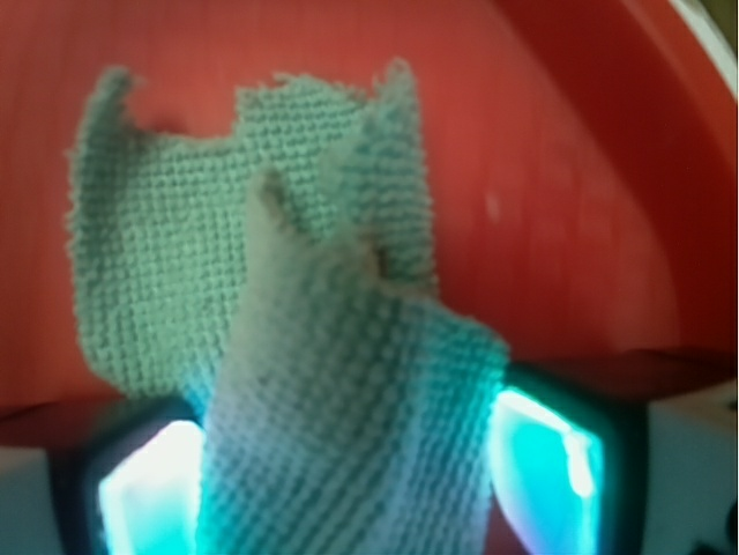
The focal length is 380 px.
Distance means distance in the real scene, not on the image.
Q: distance between pixel (x=213, y=98) and pixel (x=129, y=304)?
1.5 inches
From the camera's point of view, is pixel (x=213, y=98) more than 1 inch away? (yes/no)
yes
What's the 3D distance pixel (x=569, y=253) to pixel (x=450, y=145)?
1.2 inches
Please tell me the depth of pixel (x=336, y=29) as seen from the camera.
2.7 inches
Say the depth of pixel (x=450, y=145).
2.8 inches
Camera-to-pixel (x=155, y=369) range?
2.4 inches
Please tell me the depth of pixel (x=21, y=327) as seen from the camera.
2.5 inches
Along the viewing direction, how far away is pixel (x=569, y=253)?
2.8 inches
